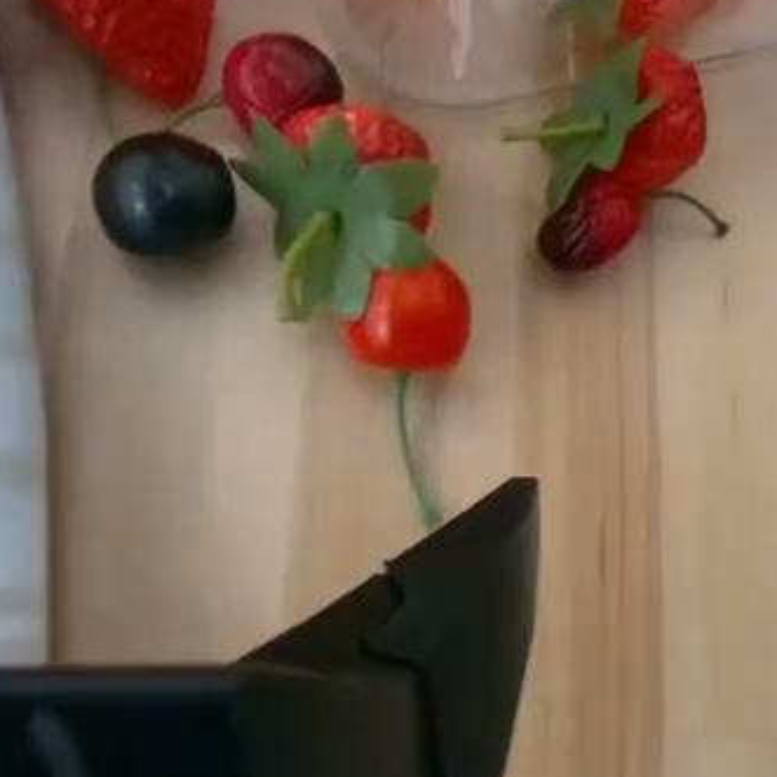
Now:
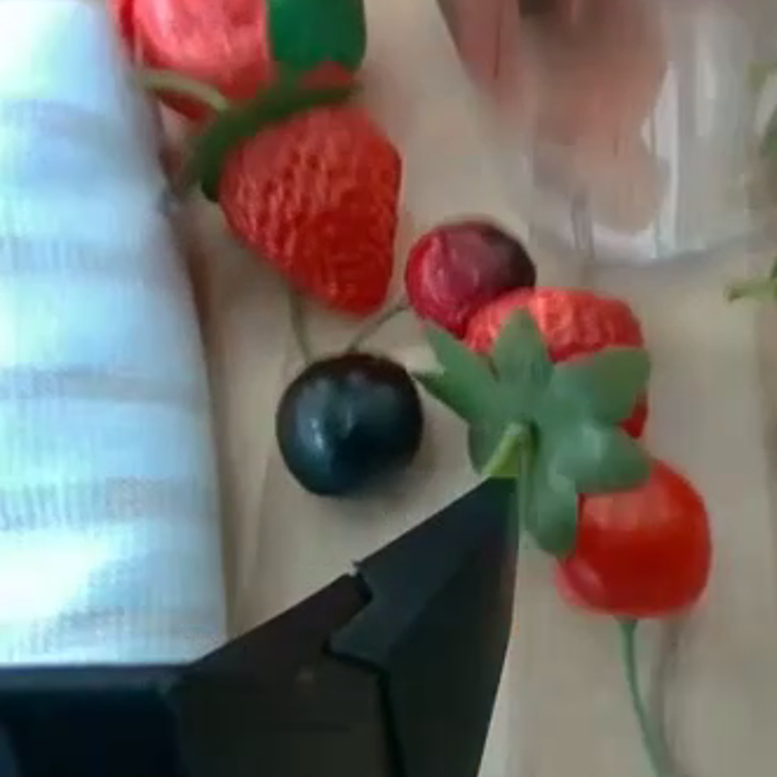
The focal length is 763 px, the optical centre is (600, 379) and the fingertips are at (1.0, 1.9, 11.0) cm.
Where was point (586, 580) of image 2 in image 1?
[373, 337]
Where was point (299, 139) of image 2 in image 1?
out of view
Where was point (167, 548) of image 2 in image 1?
out of view
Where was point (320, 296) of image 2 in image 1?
[133, 81]
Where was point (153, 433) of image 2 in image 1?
out of view
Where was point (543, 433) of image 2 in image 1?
[346, 220]
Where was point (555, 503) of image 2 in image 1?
[351, 276]
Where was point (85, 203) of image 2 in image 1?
out of view
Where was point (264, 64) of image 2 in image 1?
out of view
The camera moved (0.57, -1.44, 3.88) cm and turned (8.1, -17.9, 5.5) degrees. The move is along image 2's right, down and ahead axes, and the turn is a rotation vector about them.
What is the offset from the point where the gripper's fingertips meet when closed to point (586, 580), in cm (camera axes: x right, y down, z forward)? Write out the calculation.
Match in image 1: (373, 337)
Lens distortion: small
Without the rotation = (373, 337) rotated by (-8.1, 17.9, -5.5) degrees = (620, 455)
Disparity in y = 455 - 580 = -125 px
Pixels from centre = 455 - 379 = 76 px
Depth = (focal length * move down - pixels from centre * move ahead) / disparity = (763 * (-1.44) - 76 * 3.88) / (-125) = (-1098.72 - 294.88) / (-125) = -1393.6 / (-125) = 11.1 cm
Right of the camera = (x - centre x) * depth / focal length = (586 - 600) * 11.1 / 763 = -0.2 cm
Down from the camera = (y - centre y) * depth / focal length = (580 - 379) * 11.1 / 763 = 2.9 cm
From the fingertips = (right, down, depth) - fingertips = (-0.2, 2.9, 11.1) - (1.0, 1.9, 11.0) = (-1.2, 1.0, 0.1) cm
Would the fingertips close on that exact spot? maybe
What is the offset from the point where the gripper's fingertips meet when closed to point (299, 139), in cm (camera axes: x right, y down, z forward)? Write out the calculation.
Match in image 1: out of view, so can't triangulate
Depth ≈ 12.8 cm
Right of the camera = (x - centre x) * depth / focal length = (299 - 600) * 12.8 / 763 = -5.0 cm
Down from the camera = (y - centre y) * depth / focal length = (139 - 379) * 12.8 / 763 = -4.0 cm
From the fingertips = (right, down, depth) - fingertips = (-5.0, -4.0, 12.8) - (1.0, 1.9, 11.0) = (-6.0, -5.9, 1.8) cm
Would the fingertips close on that exact spot? no
